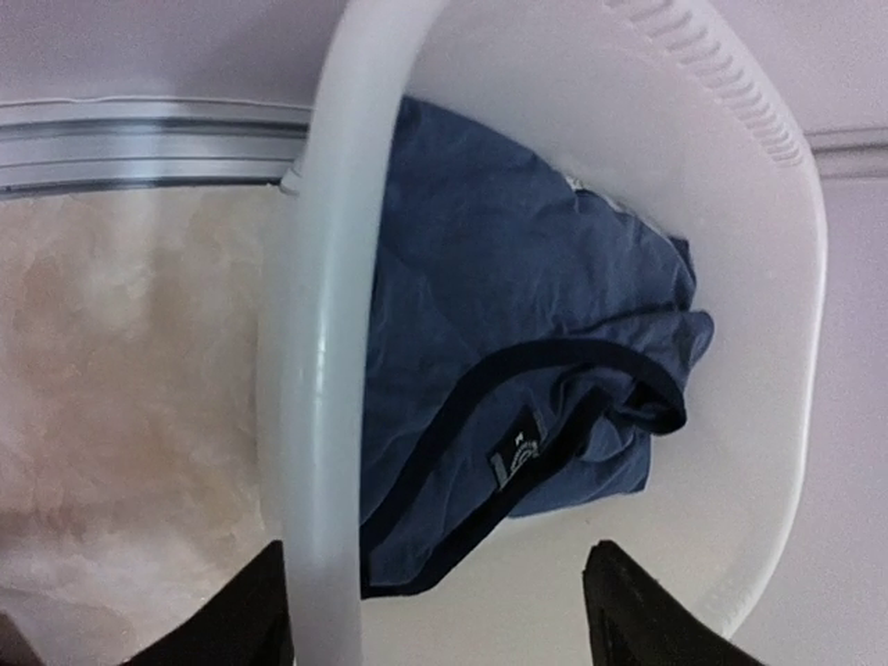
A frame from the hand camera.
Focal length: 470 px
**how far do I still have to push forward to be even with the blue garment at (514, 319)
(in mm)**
Estimated 162 mm.

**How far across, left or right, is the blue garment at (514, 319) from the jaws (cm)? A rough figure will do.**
Roughly 4 cm right for the blue garment at (514, 319).

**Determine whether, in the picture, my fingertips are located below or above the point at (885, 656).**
The fingertips appear above the point at (885, 656) in the picture.

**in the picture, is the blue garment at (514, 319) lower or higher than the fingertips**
The blue garment at (514, 319) is higher in the picture.

